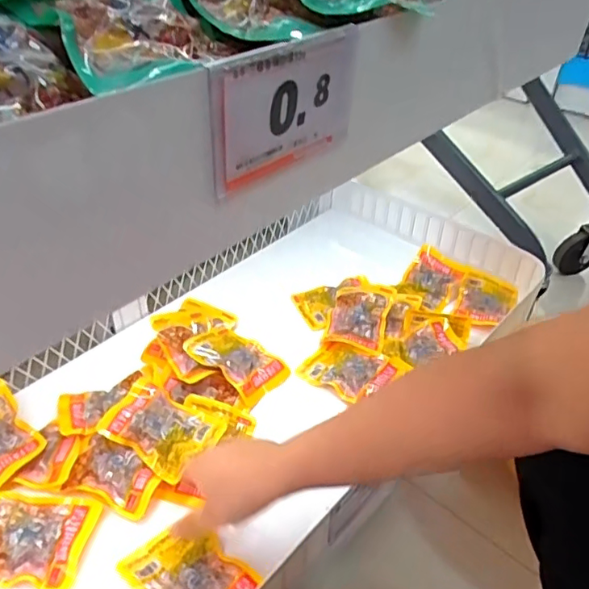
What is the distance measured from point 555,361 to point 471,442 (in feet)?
0.260

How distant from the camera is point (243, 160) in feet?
0.852

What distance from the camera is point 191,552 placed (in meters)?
0.487

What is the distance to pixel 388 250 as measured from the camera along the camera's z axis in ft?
2.944

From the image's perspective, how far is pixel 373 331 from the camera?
2.317ft

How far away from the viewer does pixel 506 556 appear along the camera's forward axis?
0.608m

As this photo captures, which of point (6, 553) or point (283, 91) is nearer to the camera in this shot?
point (283, 91)

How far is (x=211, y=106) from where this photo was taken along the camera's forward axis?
0.750 feet

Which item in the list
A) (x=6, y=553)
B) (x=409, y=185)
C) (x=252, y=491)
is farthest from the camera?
(x=409, y=185)

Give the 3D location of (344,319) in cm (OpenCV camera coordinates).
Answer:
(6.6, 3.4, 72.1)

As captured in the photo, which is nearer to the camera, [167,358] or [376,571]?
[376,571]

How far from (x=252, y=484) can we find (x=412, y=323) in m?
0.370

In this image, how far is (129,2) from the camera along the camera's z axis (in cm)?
26.2

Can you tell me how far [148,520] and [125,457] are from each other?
66 mm

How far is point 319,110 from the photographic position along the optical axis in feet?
0.936

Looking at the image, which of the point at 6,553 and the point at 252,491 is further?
the point at 6,553

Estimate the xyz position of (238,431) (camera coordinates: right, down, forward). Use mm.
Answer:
(-62, 151, 598)

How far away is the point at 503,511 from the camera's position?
0.630 meters

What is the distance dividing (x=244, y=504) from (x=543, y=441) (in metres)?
0.224

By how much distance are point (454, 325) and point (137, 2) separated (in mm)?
553

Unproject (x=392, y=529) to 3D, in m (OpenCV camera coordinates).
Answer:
(0.112, 0.268, 0.620)

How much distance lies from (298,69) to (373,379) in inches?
17.56

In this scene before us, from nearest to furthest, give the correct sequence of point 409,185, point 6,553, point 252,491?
point 252,491, point 6,553, point 409,185
